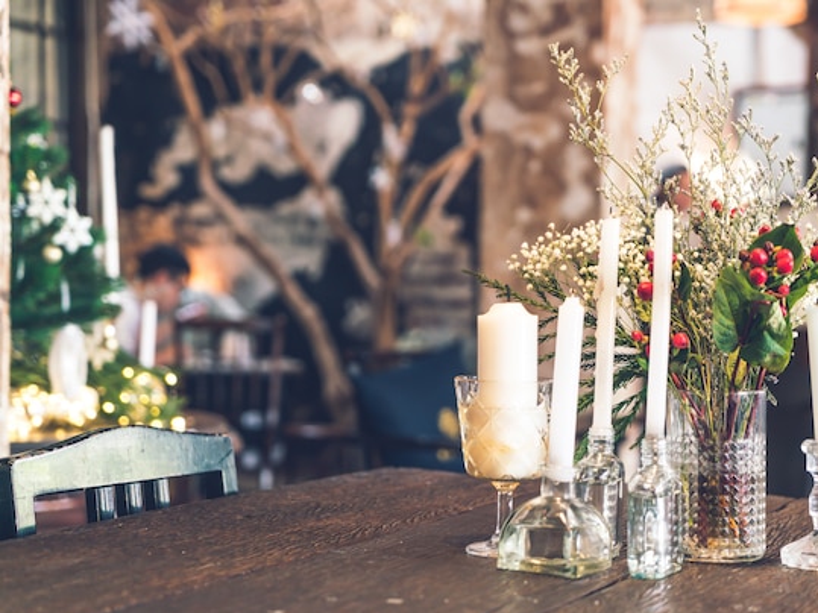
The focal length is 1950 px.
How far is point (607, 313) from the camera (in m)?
1.772
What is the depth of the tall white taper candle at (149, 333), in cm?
323.1
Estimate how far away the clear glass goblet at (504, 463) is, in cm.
179.7
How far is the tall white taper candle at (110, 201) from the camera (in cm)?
308.3
